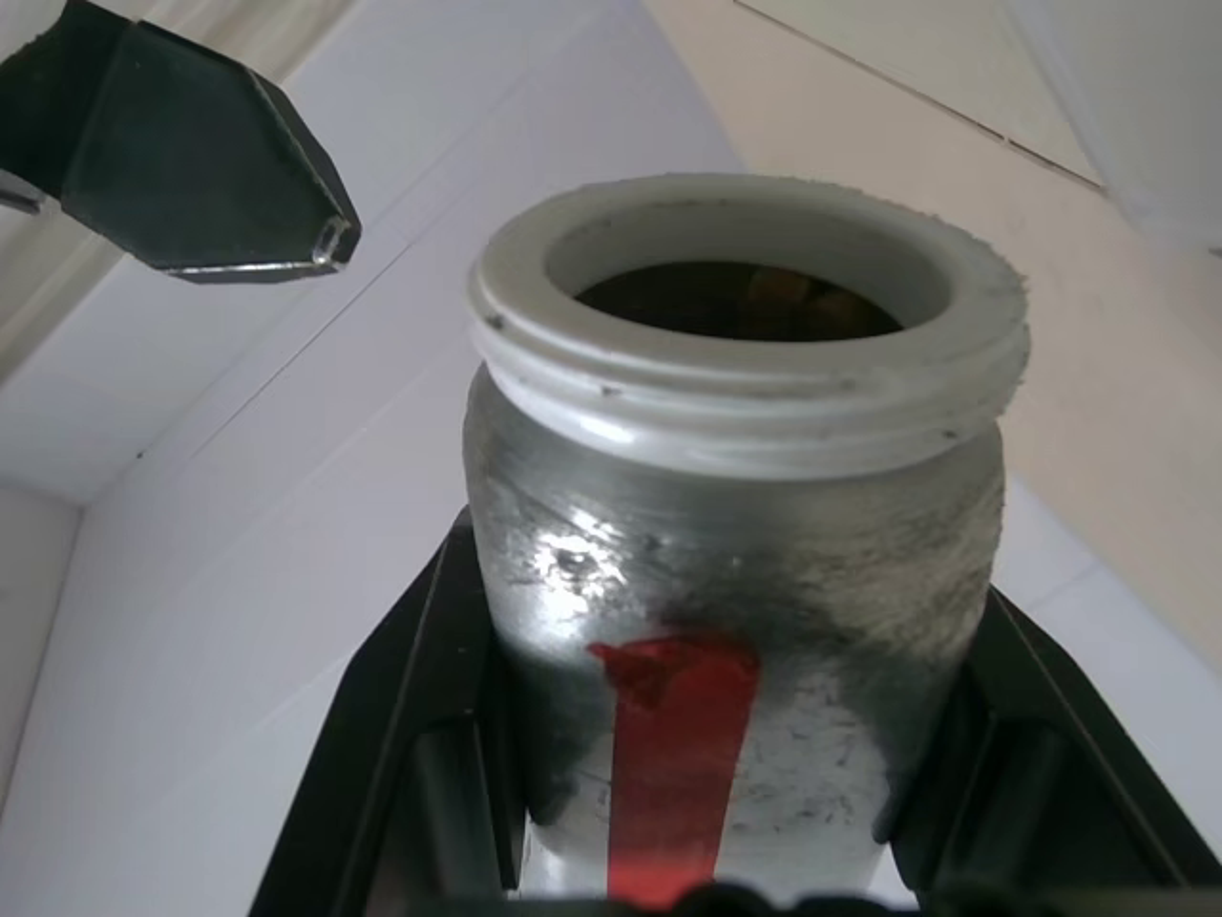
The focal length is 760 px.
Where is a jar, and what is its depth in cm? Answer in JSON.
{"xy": [739, 520], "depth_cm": 5.2}
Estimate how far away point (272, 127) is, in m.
0.110
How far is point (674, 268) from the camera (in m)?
0.066
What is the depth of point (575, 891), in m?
0.076
